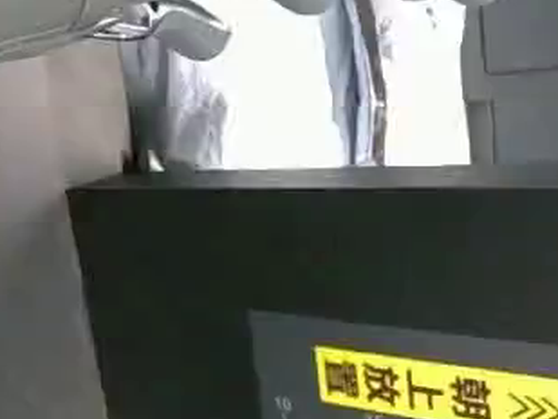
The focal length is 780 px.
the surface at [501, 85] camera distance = 222.2 centimetres
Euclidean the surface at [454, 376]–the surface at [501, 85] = 210.9 centimetres
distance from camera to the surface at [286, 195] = 26.5 centimetres
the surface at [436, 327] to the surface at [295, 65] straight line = 20.2 centimetres
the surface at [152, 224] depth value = 30.5 centimetres
